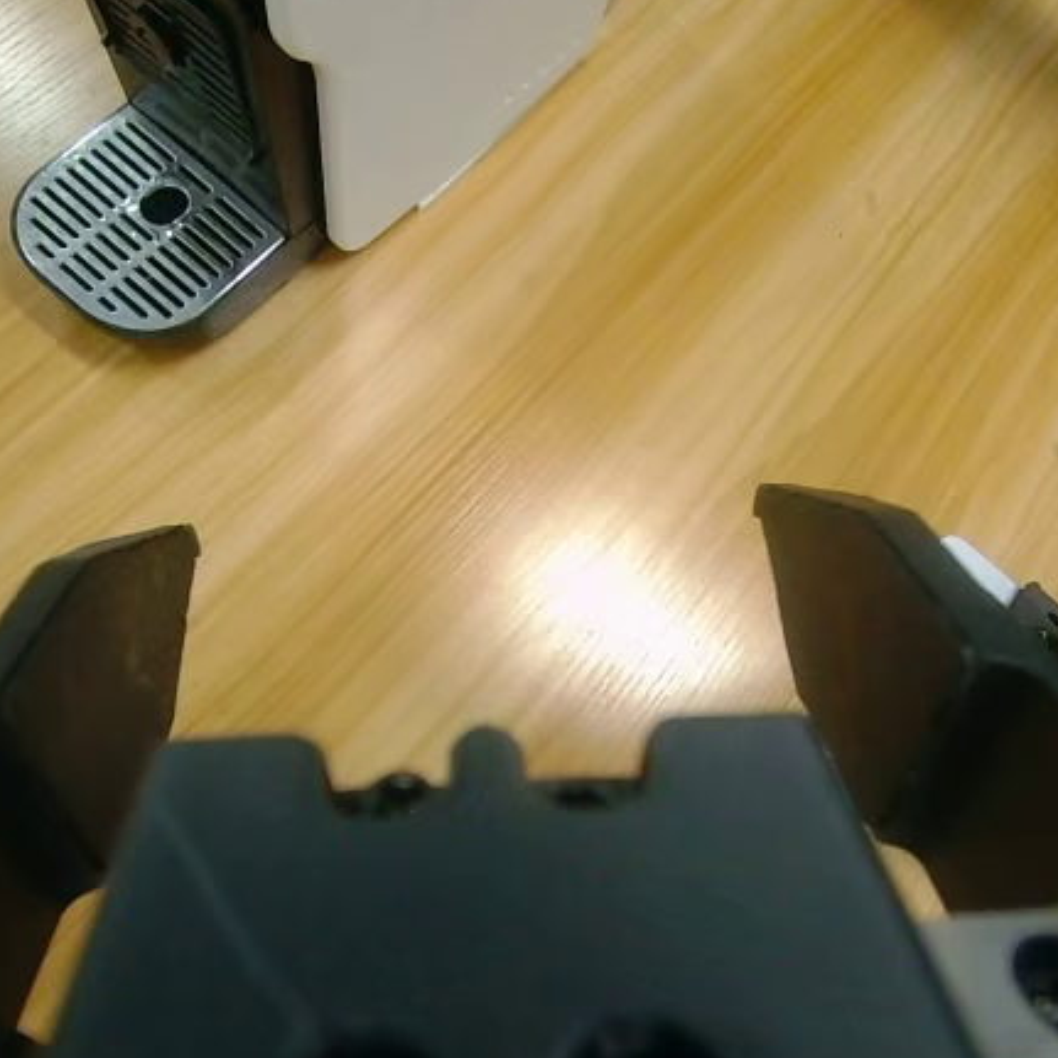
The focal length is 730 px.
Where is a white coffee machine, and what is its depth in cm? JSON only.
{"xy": [315, 87], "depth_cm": 22.6}
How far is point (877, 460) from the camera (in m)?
0.336
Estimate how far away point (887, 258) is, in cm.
36.0
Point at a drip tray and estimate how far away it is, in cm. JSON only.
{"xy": [131, 227], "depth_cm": 27.5}
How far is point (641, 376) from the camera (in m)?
0.326
